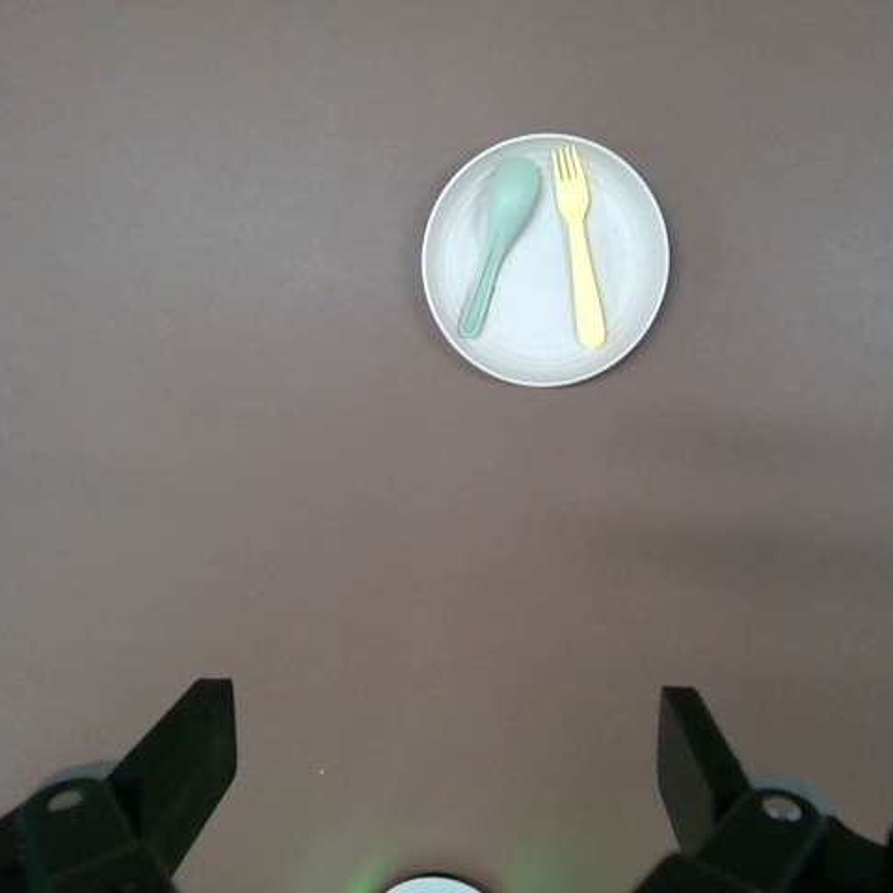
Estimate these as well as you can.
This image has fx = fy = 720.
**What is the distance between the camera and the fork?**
23.3 in

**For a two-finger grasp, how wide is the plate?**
8.0 in

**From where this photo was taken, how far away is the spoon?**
23.4 in

